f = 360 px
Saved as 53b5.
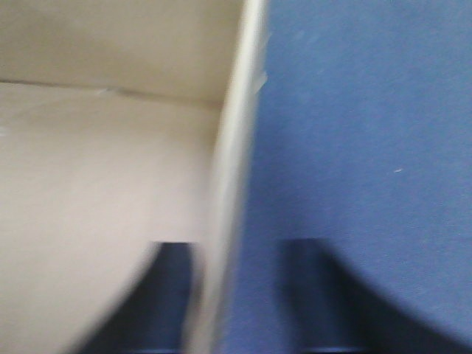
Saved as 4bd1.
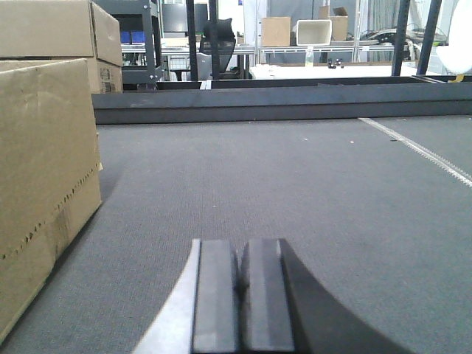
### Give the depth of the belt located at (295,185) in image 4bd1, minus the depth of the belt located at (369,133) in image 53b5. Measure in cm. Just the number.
19.0

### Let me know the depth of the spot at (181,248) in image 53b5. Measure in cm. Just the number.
10.2

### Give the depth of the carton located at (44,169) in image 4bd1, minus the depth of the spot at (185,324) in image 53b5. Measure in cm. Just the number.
26.7

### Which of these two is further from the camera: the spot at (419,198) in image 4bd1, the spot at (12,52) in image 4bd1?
spot at (12,52) in image 4bd1

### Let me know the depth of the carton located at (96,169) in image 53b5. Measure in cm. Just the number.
32.5

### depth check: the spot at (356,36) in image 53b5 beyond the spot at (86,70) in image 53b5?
Yes

